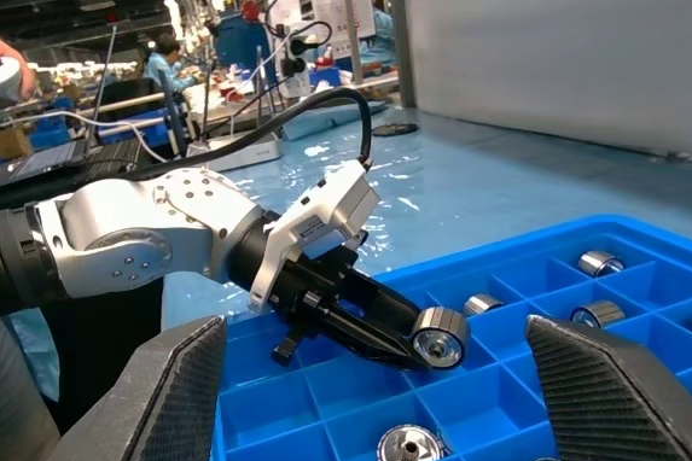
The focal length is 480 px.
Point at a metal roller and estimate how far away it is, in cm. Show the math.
Position in the image: (441, 328)
Endpoints: (431, 365), (447, 308)
Span in the image = √((447 - 431)² + (365 - 308)²) = 59 px
True span ≈ 3.6 cm
Distance from the camera = focal length · true span / span in the image = 480 · 3.6 / 59 = 29.3 cm
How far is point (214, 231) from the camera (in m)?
0.288
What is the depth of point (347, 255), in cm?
29.7
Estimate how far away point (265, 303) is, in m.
0.286
